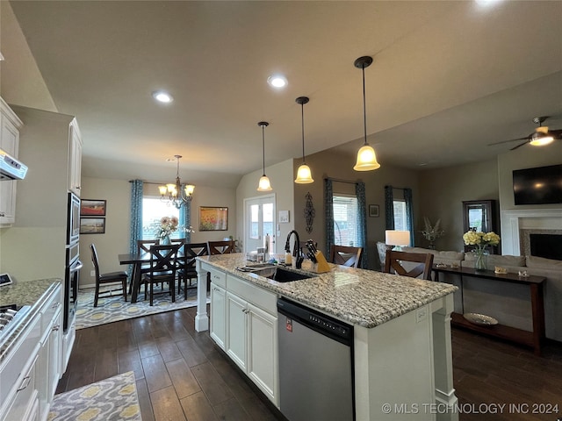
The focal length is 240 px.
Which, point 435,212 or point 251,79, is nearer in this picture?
point 251,79

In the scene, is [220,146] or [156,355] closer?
[156,355]

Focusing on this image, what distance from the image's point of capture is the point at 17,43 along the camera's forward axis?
1.66 m

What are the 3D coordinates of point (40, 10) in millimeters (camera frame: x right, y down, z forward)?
(-1395, -1166, 1417)

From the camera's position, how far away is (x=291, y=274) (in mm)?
2328

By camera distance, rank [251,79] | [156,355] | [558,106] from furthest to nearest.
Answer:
[558,106], [156,355], [251,79]

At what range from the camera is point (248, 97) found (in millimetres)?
2471

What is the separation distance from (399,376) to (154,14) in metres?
2.48

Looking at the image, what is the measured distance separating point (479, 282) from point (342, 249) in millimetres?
1790

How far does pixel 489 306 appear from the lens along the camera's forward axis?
296 cm

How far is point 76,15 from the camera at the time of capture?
1462mm

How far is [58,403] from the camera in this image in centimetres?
191

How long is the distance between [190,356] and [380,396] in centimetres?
209

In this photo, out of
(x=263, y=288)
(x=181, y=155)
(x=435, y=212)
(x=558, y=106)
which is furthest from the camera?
(x=435, y=212)

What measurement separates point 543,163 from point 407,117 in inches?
170

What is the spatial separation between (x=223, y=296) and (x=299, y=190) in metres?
3.03

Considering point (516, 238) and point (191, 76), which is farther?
point (516, 238)

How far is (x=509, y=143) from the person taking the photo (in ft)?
15.7

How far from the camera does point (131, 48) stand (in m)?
1.75

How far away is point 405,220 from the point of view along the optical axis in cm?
717

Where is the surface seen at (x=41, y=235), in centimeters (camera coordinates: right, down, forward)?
(-200, 21, 204)

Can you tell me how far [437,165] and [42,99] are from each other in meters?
8.00

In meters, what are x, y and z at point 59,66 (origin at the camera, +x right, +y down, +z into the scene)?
(-1.76, -1.15, 1.94)
